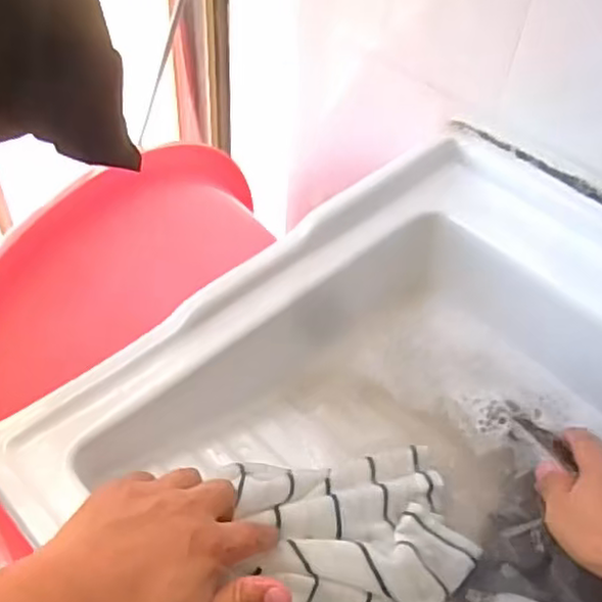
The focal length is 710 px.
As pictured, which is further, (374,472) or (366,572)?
(374,472)

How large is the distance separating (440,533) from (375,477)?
62 millimetres

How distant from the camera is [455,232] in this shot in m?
0.64

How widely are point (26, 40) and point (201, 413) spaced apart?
0.953 ft

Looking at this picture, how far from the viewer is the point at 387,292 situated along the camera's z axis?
642mm

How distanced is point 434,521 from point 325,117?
0.61 m

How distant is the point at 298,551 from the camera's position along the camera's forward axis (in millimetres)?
470

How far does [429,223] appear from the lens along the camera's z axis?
0.64 metres

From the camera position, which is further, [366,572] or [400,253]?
[400,253]

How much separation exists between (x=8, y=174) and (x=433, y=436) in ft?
1.66

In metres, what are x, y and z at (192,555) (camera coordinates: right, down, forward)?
(-0.059, 0.140, 0.374)

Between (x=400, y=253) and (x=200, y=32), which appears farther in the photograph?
(x=200, y=32)

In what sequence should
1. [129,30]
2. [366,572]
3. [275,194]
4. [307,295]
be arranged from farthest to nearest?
1. [275,194]
2. [129,30]
3. [307,295]
4. [366,572]

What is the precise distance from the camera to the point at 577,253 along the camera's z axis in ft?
2.04

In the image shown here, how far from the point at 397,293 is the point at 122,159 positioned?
0.26 metres

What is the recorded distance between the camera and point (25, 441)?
0.47 metres

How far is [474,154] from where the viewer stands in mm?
656

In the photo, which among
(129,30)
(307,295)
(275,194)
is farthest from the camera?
(275,194)

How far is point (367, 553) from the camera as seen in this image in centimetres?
47.8

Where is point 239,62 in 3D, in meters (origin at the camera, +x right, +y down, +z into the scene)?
(-0.079, -0.292, 0.909)

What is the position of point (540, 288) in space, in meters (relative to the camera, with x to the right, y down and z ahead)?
(0.201, -0.008, 0.635)

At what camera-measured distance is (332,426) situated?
1.927 ft

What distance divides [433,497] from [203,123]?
497 mm
